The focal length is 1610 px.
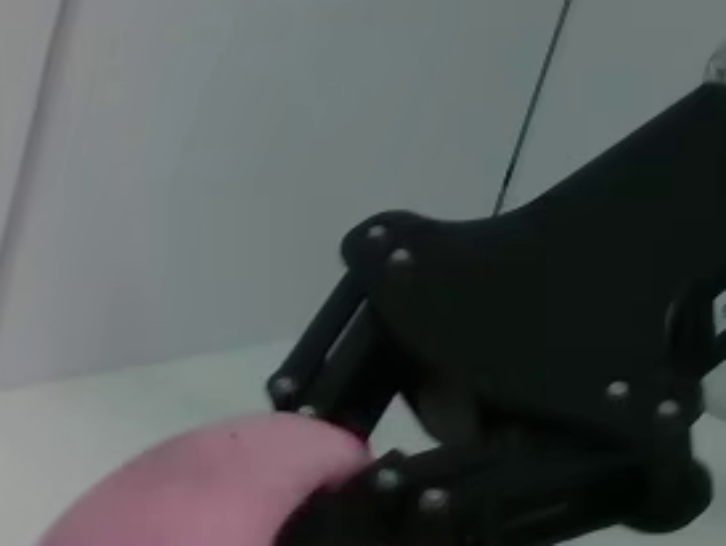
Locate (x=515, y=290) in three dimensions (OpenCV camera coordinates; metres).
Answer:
(0.027, 0.003, 0.280)

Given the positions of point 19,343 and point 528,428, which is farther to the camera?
point 19,343

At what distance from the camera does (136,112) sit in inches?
24.37

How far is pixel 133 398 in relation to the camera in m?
0.65

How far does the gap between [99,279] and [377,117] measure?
18.8 cm

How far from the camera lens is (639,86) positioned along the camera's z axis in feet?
2.92

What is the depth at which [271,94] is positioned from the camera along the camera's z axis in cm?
68.9

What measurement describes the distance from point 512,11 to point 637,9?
0.08 meters

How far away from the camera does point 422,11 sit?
770 mm

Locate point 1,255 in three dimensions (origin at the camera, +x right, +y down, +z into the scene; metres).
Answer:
(-0.129, -0.006, 0.588)

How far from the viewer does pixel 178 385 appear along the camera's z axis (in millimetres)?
676

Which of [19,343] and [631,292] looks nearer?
[631,292]

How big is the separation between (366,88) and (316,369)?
0.47 m

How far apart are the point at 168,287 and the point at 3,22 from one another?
166mm

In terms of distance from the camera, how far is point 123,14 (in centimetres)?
59.2

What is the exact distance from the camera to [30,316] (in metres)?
0.61

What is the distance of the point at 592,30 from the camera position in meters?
0.90

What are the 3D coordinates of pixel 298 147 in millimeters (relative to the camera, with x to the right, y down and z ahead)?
(-29, -56, 722)

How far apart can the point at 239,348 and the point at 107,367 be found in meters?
0.09

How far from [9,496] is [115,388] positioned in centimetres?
12.1

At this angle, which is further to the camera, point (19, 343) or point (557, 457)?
point (19, 343)
